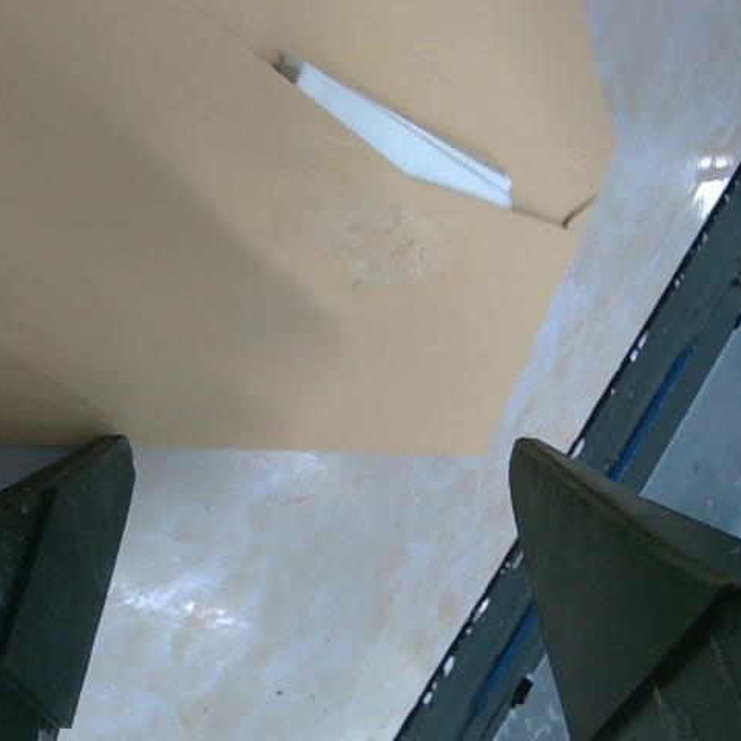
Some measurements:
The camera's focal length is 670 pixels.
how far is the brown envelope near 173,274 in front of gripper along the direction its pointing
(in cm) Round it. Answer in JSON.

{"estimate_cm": 3}

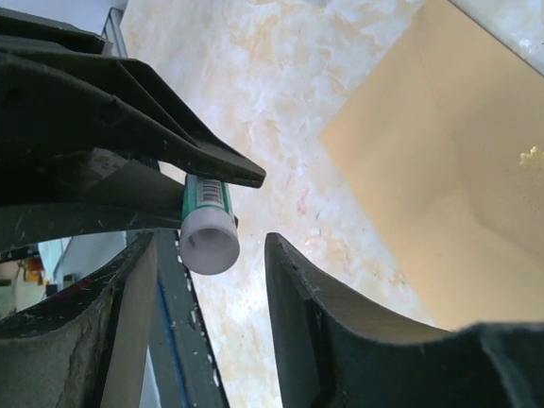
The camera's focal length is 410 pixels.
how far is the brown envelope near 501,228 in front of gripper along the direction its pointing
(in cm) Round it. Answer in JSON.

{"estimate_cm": 2}

